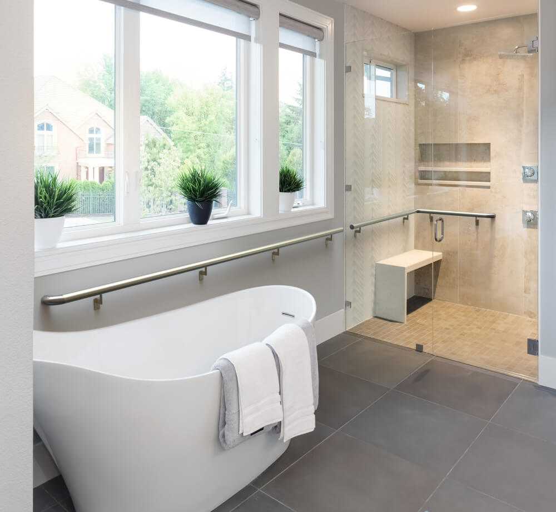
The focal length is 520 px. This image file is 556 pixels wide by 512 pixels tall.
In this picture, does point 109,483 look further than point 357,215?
No

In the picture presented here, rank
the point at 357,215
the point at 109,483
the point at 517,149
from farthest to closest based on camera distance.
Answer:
the point at 357,215 > the point at 517,149 > the point at 109,483

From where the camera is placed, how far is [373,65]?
3.78m

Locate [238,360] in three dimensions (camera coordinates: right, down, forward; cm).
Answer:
(-15, 38, 189)

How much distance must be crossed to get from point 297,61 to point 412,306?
76.6 inches

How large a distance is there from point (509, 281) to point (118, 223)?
256 cm

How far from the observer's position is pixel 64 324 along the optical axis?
227 cm

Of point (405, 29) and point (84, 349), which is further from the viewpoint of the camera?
point (405, 29)

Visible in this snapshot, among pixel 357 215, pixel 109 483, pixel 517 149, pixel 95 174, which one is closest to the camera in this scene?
pixel 109 483

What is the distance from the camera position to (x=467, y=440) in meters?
2.56

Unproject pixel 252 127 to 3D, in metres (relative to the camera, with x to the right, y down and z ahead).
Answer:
(-0.16, -0.81, 3.23)

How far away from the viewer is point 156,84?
2.74 metres

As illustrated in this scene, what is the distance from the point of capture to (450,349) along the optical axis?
11.9ft

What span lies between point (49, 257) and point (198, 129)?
122 cm

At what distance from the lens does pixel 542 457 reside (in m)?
2.39

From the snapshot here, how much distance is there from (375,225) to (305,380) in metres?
2.08

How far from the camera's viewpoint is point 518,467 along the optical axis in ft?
7.63

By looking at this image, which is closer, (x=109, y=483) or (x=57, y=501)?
(x=109, y=483)

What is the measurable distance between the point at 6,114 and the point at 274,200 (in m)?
2.22

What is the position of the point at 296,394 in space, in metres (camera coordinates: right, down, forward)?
(0.07, 0.56, 2.08)

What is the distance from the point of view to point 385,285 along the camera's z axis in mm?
3924

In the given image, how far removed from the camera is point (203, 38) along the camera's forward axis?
9.80 ft

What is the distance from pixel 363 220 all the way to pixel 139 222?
6.25 feet
